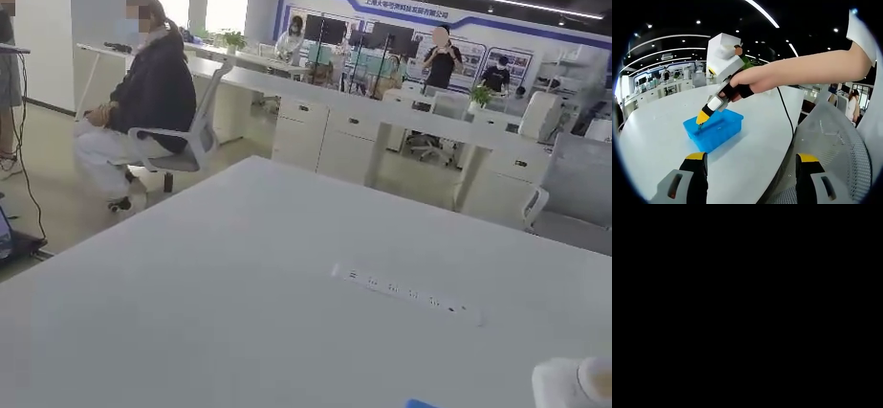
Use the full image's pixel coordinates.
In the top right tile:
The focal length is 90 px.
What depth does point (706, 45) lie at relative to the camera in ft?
9.615

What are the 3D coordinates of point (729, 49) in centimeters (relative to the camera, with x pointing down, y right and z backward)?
(-12.4, -4.6, -14.6)

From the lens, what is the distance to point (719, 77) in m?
0.166

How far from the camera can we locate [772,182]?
15.4cm

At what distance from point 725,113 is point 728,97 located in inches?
6.24

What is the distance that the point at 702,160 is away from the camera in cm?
7.7

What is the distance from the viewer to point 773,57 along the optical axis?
1.783 meters

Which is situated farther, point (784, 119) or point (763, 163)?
point (784, 119)

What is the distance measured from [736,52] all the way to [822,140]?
0.287m

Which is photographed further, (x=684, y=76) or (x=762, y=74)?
(x=684, y=76)

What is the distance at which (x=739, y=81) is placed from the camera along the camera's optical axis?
0.172m

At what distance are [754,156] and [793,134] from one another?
173 millimetres

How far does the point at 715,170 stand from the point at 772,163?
13.7 centimetres

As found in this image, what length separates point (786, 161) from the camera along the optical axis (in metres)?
0.219

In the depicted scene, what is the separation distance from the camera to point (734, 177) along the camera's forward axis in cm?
15.1

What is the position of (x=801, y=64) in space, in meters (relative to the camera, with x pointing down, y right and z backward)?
(-0.081, 0.086, -0.126)

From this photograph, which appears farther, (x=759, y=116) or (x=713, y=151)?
(x=759, y=116)
